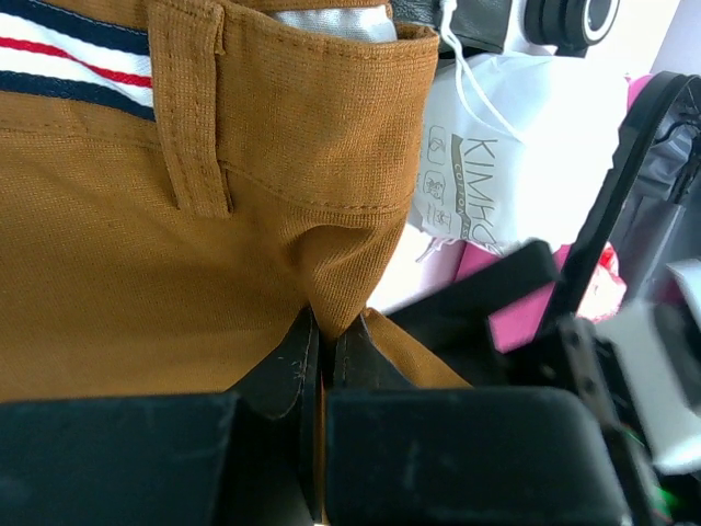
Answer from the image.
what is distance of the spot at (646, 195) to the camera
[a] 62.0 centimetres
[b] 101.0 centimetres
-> a
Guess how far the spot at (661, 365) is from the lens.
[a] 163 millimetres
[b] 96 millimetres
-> a
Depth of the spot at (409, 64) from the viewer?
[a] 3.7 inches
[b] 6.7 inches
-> a
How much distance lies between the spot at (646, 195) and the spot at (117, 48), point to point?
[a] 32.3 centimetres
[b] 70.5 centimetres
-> b
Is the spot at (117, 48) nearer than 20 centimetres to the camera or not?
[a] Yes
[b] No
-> a
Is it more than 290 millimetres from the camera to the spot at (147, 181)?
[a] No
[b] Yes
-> a
